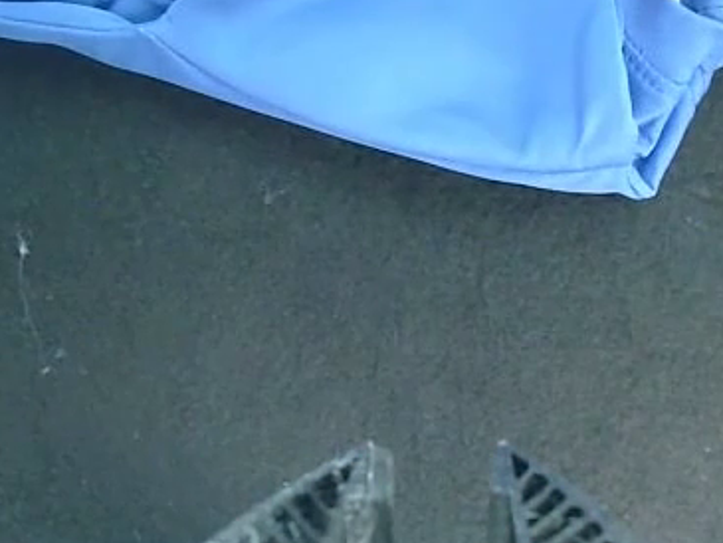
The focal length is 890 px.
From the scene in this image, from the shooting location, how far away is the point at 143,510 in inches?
10.62

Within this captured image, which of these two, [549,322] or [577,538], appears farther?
[549,322]

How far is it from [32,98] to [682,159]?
0.626ft

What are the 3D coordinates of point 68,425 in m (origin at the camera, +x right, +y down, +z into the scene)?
(-0.086, 0.046, 0.271)

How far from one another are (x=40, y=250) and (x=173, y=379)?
53mm

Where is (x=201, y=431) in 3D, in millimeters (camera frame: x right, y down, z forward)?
(-48, 48, 269)

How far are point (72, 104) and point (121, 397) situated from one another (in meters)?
0.09

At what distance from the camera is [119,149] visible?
10.68 inches

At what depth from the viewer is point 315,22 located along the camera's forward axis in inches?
10.41

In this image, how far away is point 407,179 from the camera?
269 mm

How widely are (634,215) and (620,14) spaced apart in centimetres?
5.9

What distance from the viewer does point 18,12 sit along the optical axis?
0.876 feet

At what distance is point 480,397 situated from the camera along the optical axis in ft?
0.88

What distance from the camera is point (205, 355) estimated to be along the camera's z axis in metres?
0.27

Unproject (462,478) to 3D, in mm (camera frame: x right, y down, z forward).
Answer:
(31, 63, 267)

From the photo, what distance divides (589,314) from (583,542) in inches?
6.61

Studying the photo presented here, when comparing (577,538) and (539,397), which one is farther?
(539,397)

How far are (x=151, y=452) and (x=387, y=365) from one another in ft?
0.24

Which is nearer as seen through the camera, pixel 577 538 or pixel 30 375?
pixel 577 538

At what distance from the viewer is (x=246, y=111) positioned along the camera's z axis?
0.27m

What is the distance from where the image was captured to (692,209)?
0.27m
